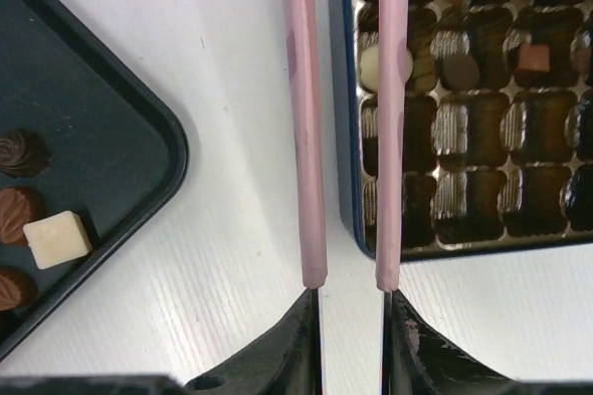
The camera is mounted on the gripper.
Q: Pushing it away from the image centre, which direction does the black tray at (x=24, y=72) go: left or right?
A: Left.
Q: Of two statements, 'the black tray at (x=24, y=72) is left of the centre' and 'the black tray at (x=24, y=72) is right of the centre', which is false, the second or the first?
A: The second.
